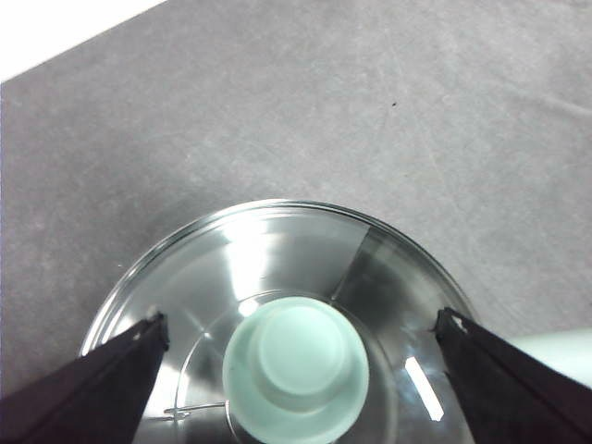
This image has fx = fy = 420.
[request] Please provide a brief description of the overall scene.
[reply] A round, shiny lid with a pale green knob at its centre rests on a grey surface. Two dark gripper fingers extend into view from the lower left and lower right, on either side of the knob. Part of another pale green object is visible at the right edge, and a white area appears in the upper left corner.
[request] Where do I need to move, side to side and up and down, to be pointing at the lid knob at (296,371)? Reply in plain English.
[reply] Slide 0.3 cm left and 1.3 cm down.
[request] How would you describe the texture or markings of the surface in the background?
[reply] The surface is grey with a fine, mottled appearance and a few small dark specks.
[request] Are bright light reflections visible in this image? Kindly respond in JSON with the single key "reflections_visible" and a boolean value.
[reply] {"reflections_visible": true}
